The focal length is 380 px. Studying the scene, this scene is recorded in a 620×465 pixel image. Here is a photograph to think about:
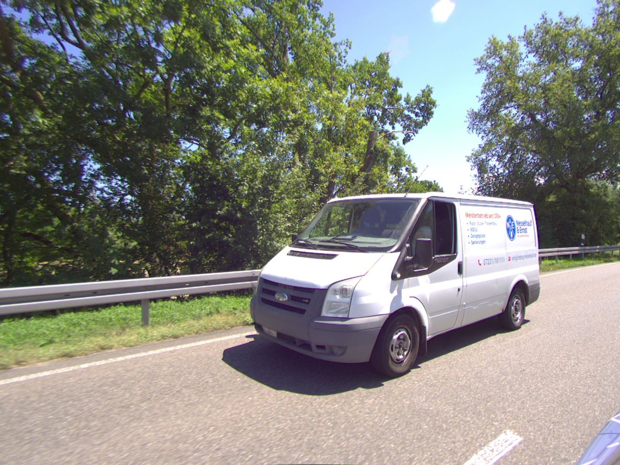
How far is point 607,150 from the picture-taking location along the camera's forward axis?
73.5 ft

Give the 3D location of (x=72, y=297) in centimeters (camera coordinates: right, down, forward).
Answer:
(-319, 84, 522)

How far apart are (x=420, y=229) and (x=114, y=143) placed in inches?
311

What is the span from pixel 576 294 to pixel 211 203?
29.0ft

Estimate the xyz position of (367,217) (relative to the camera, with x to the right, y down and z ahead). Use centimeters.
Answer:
(95, -24, 629)

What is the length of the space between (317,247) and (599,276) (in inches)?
457

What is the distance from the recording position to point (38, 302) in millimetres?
4996

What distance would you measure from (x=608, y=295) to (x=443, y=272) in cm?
680

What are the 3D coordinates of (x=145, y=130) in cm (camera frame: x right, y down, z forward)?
(-357, -213, 838)

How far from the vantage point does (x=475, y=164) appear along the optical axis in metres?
34.0

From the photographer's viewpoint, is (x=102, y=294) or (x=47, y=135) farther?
(x=47, y=135)

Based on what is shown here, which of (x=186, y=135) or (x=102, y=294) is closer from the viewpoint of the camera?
(x=102, y=294)

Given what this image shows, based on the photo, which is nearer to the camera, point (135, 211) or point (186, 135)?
point (186, 135)

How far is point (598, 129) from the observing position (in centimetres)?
2184

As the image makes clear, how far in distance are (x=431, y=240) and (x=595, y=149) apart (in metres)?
26.7

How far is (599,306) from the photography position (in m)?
7.42

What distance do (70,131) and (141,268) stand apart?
12.0 ft

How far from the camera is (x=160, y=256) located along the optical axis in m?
11.3

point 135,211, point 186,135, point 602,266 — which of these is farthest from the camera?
point 602,266

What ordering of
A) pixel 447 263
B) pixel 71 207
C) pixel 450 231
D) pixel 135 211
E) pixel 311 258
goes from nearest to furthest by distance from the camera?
pixel 447 263, pixel 311 258, pixel 450 231, pixel 71 207, pixel 135 211

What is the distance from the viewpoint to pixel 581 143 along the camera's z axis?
84.5 feet

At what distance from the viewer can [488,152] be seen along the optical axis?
3473 centimetres

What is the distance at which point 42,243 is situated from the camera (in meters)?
13.6
